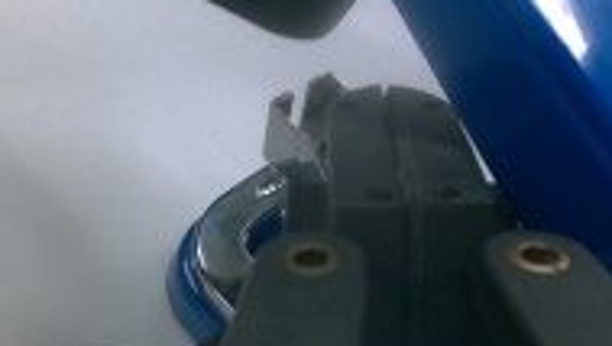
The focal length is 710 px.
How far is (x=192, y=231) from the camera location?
0.13 metres

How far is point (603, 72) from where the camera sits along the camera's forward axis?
68 millimetres

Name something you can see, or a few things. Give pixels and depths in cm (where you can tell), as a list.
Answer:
- metal magazine [302, 140]
- blue cover [594, 105]: 6.7 cm

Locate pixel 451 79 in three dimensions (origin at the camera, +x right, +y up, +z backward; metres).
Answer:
(0.016, 0.010, -0.077)

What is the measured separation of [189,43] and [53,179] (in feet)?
0.17

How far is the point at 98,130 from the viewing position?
0.540 feet

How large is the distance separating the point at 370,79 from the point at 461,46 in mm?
111

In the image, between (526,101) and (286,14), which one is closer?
(526,101)

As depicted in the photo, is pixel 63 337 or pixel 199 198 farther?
pixel 199 198

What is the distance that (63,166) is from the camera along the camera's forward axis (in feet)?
0.52

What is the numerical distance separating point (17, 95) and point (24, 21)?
0.03m

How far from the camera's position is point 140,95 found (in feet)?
0.57

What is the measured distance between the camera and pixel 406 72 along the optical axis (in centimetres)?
18.8

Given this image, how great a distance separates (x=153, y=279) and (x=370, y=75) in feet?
0.26

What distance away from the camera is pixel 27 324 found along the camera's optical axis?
5.25 inches

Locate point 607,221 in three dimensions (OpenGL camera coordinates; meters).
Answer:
(0.030, -0.005, -0.071)

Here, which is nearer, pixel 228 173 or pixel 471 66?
pixel 471 66

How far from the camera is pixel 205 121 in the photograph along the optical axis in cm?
17.0
